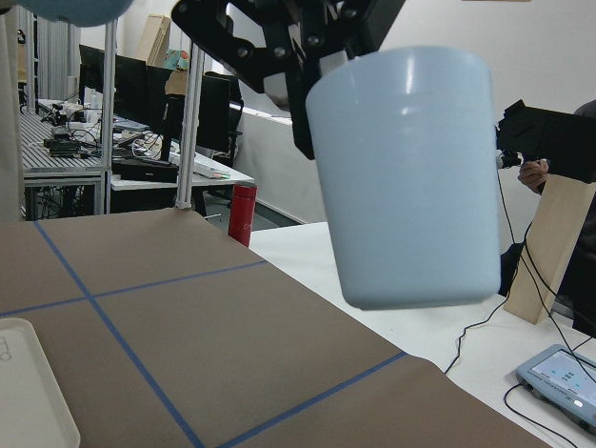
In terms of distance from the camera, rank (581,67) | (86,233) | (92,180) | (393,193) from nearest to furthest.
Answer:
(393,193) → (86,233) → (92,180) → (581,67)

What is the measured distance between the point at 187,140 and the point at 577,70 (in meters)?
2.024

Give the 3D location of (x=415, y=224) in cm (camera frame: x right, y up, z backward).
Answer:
(4.1, 0.0, -15.3)

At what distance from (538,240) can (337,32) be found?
116.3cm

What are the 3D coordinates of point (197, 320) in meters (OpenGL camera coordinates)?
(-0.174, -0.168, -0.766)

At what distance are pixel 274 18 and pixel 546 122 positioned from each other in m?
1.133

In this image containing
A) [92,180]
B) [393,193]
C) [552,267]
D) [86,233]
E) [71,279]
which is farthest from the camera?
[92,180]

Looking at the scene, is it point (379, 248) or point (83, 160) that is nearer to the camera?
point (379, 248)

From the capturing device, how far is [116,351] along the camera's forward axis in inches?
25.83

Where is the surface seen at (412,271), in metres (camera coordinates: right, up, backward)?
(0.040, -0.017, -0.154)

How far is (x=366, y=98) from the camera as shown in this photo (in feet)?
0.506

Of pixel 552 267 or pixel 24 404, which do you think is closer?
pixel 24 404

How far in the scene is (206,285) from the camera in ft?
2.913

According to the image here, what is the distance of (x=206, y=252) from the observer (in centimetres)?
103.7

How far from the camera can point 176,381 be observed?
2.017 feet

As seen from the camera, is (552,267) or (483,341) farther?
(552,267)

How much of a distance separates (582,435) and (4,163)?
168.9 cm

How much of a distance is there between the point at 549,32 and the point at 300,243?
6.012 ft

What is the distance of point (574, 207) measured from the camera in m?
1.104

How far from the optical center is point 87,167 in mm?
1676

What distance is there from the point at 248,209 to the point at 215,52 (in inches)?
39.40

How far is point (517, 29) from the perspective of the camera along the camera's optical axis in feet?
7.695

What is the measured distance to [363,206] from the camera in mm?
160
